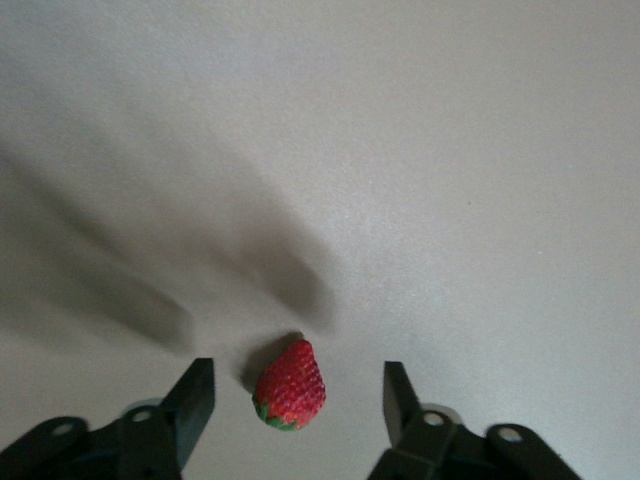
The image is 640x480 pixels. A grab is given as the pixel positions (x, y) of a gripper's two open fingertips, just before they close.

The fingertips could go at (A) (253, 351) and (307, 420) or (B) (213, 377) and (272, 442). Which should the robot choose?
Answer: A

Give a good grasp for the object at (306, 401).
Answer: [[228, 401], [342, 366]]

